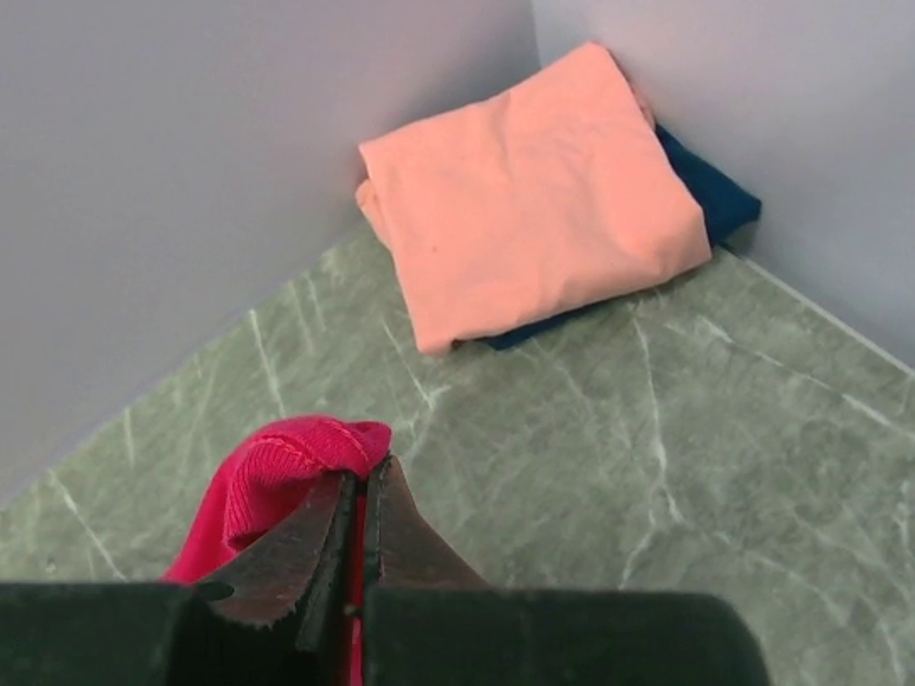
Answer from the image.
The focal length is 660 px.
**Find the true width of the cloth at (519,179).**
Roughly 21.9 cm.

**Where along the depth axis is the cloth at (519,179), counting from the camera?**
Around 53.5 cm.

